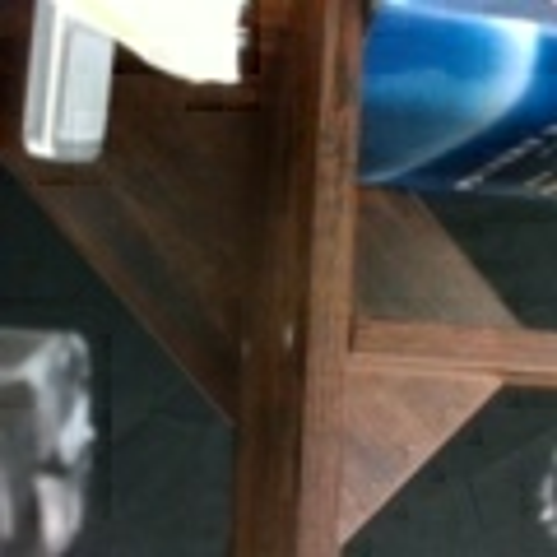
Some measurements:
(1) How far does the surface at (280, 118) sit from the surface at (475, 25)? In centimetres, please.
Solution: About 8.4 cm.
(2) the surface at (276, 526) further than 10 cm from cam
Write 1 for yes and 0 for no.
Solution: 1
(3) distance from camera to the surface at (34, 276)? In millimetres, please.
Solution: 605 mm, roughly.
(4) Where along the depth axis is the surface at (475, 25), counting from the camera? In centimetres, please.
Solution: 23.2 cm.
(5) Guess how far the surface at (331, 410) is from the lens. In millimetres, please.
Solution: The camera is 198 mm from the surface at (331, 410).
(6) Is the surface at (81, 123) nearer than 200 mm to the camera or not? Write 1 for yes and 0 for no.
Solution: 1
